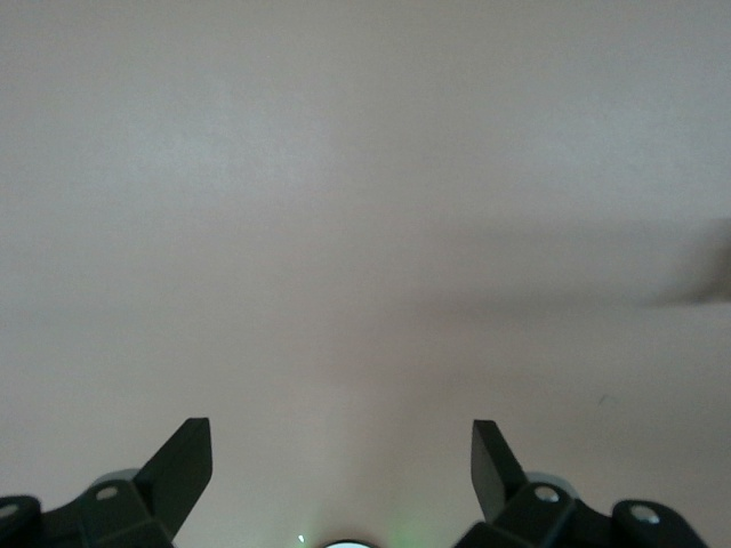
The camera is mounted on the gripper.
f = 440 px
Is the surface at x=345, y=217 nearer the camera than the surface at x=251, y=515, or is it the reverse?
surface at x=345, y=217
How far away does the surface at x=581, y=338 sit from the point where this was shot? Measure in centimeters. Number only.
63.9
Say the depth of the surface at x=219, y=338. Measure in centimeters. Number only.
64.4
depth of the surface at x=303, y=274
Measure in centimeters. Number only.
62.3
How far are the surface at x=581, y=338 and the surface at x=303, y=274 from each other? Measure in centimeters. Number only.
41.2
